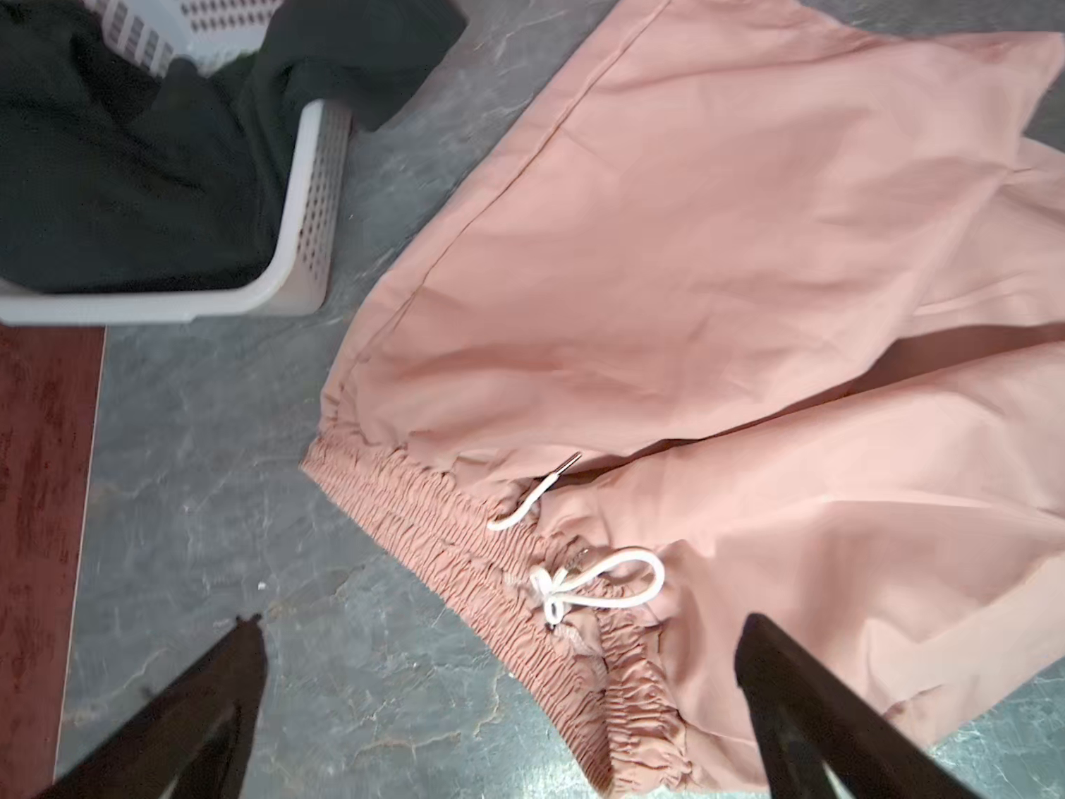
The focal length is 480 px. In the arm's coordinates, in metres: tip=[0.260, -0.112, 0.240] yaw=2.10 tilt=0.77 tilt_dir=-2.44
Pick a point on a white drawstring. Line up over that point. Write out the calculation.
White drawstring: pixel (556, 585)
Where the gripper would land: (551, 562)
Offset right in the picture ≈ 0.003 m
Offset up in the picture ≈ -0.012 m
Picture right, in the arm's axes = (cos(yaw), sin(yaw)) = (cos(2.10), sin(2.10)) = (-0.505, 0.863)
Picture up, in the arm's axes = (-sin(yaw), cos(yaw)) = (-0.863, -0.505)
Move = offset right × picture right + offset up × picture up = 0.003 × (-0.505, 0.863) + (-0.012) × (-0.863, -0.505) = (0.009, 0.009) m
Target = tip + move = (0.260, -0.112) + (0.009, 0.009) = (0.269, -0.103) m
Length of the move = √(0.009² + 0.009²) = 0.013 m
Lined up before the move (within 0.02 m)? 0.013 < 0.02, so yes
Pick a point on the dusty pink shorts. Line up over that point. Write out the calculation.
Dusty pink shorts: pixel (762, 279)
Where the gripper would land: (551, 562)
Offset right in the picture ≈ 0.141 m
Offset up in the picture ≈ 0.161 m
Picture right, in the arm's axes = (cos(yaw), sin(yaw)) = (cos(2.10), sin(2.10)) = (-0.505, 0.863)
Picture up, in the arm's axes = (-sin(yaw), cos(yaw)) = (-0.863, -0.505)
Move = offset right × picture right + offset up × picture up = 0.141 × (-0.505, 0.863) + 0.161 × (-0.863, -0.505) = (-0.210, 0.040) m
Target = tip + move = (0.260, -0.112) + (-0.210, 0.040) = (0.050, -0.072) m
Length of the move = √((-0.210)² + 0.040²) = 0.214 m
Lined up before the move (within 0.02 m)? 0.214 ≥ 0.02, so no
